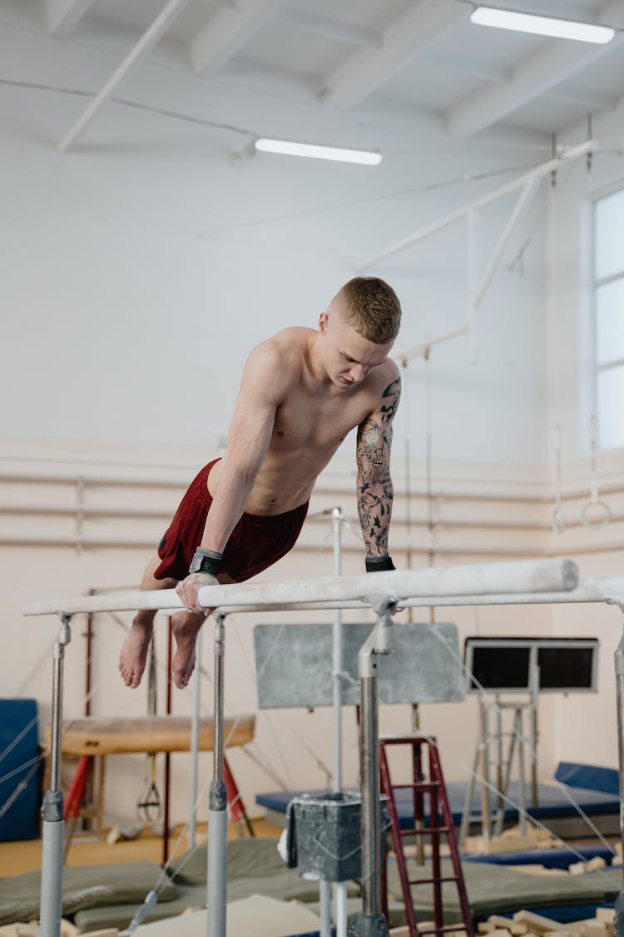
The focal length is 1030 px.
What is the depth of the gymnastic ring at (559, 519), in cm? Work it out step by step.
Edges: (558, 503), (558, 533)
Real size ≈ 24.2 cm
Size in the image = 533 - 503 = 30 px
Depth = focal length · real size / size in the image = 1030 · 24.2 / 30 = 830.9 cm
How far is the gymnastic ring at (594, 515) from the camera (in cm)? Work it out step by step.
Edges: (581, 514), (611, 514)
Real size ≈ 27.3 cm
Size in the image = 611 - 581 = 30 px
Depth = focal length · real size / size in the image = 1030 · 27.3 / 30 = 937.3 cm
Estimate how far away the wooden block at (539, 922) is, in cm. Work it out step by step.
Edges: (514, 914), (559, 930)
Real size ≈ 22.9 cm
Size in the image = √((559 - 514)² + (930 - 914)²) = 48 px
Depth = focal length · real size / size in the image = 1030 · 22.9 / 48 = 491.4 cm
